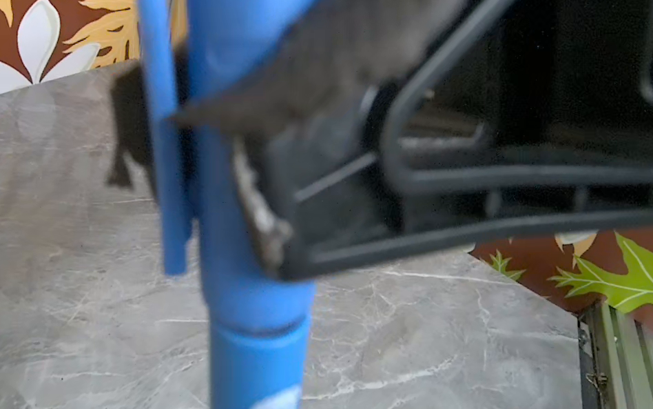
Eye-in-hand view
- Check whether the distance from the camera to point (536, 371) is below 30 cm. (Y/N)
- N
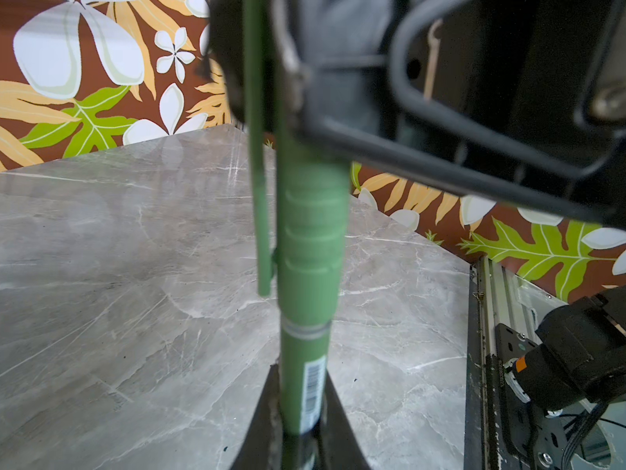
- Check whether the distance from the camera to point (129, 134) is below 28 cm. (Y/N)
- N
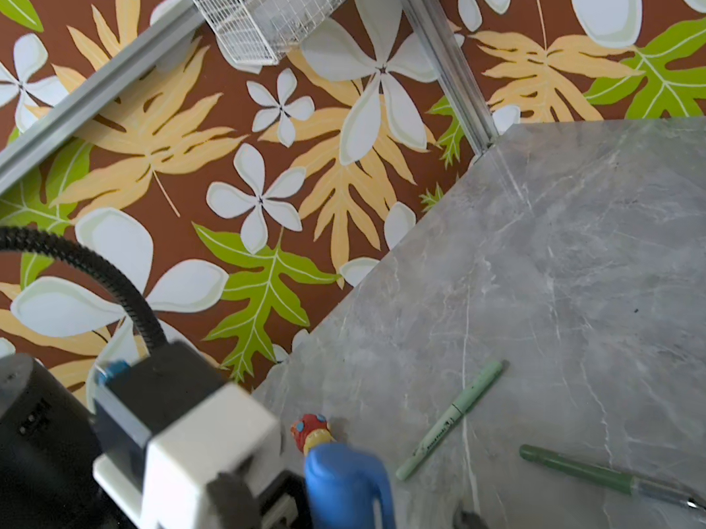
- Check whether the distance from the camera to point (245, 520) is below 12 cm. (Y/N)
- Y
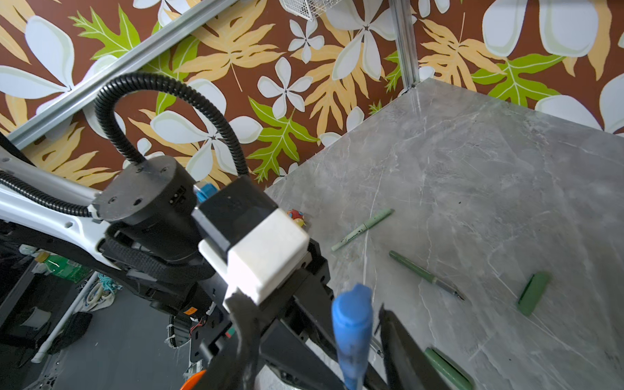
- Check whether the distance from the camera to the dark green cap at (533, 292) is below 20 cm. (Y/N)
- N
